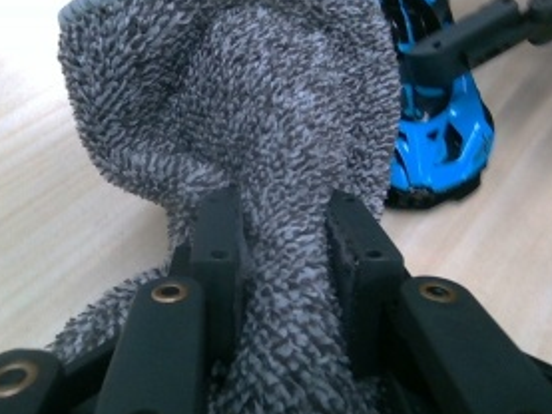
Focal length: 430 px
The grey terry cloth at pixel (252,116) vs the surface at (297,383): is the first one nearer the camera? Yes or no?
no
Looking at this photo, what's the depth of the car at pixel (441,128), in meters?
0.189
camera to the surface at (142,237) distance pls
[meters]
0.173
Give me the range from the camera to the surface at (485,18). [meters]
0.168
